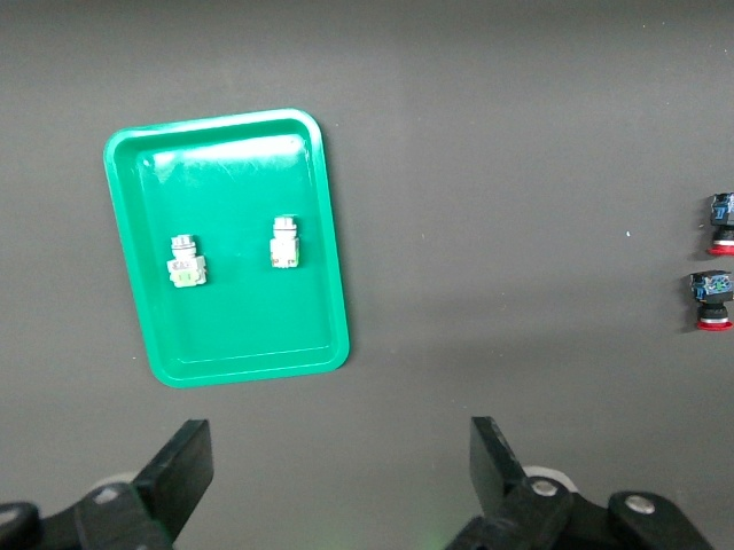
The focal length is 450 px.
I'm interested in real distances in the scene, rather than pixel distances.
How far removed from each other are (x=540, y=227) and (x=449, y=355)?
0.685 ft

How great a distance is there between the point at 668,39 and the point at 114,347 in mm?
809

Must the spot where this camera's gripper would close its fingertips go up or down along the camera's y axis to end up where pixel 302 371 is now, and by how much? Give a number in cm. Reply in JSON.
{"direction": "down", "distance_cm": 5.9}

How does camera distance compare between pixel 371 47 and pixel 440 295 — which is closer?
pixel 371 47

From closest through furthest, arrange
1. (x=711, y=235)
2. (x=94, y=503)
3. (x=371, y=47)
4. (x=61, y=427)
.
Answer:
(x=94, y=503) < (x=371, y=47) < (x=711, y=235) < (x=61, y=427)

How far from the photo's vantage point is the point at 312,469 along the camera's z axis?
64.4 centimetres

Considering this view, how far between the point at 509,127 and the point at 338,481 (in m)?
0.54

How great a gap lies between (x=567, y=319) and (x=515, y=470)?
0.53 m

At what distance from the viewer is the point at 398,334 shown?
1.978 ft

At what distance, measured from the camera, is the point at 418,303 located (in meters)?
0.59

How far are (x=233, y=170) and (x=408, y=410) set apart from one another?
1.314ft

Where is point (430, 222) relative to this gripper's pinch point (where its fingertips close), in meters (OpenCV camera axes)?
(0.088, -0.136, 0.408)

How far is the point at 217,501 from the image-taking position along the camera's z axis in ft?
2.15

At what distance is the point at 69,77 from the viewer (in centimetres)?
53.6

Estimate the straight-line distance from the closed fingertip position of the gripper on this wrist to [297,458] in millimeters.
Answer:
524

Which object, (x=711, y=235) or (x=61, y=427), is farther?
(x=61, y=427)

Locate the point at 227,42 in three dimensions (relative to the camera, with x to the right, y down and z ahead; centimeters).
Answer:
(-17.1, -28.4, 52.9)

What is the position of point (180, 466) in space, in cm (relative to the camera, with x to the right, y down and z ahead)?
(-5.5, 5.4, 12.7)

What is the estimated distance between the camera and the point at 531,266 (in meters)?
0.58

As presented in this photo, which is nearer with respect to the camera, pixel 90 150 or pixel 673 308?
pixel 90 150

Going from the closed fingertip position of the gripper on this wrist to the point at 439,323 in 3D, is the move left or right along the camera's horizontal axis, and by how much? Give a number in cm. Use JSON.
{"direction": "right", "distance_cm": 10.4}

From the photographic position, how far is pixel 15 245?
1.893ft

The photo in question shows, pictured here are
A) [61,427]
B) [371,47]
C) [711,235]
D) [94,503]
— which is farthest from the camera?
[61,427]

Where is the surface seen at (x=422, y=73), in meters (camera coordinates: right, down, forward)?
(0.063, -0.250, 0.536)

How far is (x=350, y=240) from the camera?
1.894 ft

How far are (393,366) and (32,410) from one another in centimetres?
51.5

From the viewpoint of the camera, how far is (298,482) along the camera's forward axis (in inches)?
25.55
